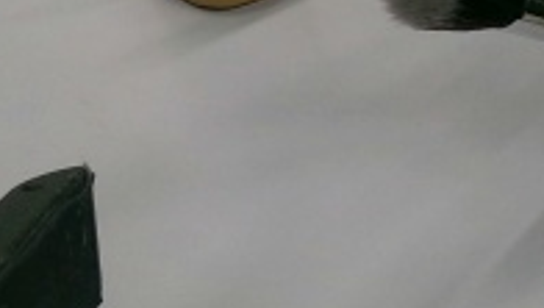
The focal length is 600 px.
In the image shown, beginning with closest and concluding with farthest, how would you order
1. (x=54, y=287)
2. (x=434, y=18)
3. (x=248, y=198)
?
(x=54, y=287) → (x=434, y=18) → (x=248, y=198)

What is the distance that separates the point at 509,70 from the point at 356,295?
0.178 metres

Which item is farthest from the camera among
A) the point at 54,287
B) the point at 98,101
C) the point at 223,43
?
the point at 223,43

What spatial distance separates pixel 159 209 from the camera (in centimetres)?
23.0

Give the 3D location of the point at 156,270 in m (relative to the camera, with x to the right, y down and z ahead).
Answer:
(-0.041, 0.041, 0.211)

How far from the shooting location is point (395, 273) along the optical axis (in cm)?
22.5

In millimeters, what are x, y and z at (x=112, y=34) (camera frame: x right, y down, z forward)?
(-80, -60, 301)

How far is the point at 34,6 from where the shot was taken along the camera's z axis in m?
0.308

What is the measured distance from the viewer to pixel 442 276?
0.744ft

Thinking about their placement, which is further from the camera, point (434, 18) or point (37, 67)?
point (37, 67)

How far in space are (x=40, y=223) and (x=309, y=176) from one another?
180mm

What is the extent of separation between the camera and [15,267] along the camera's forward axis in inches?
2.83

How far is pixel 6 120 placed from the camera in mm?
251

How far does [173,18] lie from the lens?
31.9 cm

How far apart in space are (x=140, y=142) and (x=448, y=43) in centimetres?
18.5

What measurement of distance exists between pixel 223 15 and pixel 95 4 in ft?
0.221

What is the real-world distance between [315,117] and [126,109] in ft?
0.279

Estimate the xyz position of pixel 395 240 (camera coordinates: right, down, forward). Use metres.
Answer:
(0.048, 0.034, 0.236)

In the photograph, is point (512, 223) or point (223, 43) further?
point (223, 43)

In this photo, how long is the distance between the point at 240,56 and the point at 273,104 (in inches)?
1.45

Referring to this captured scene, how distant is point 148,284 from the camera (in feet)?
0.680

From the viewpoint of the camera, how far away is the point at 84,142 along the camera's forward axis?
0.249 metres

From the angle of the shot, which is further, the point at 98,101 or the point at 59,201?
the point at 98,101
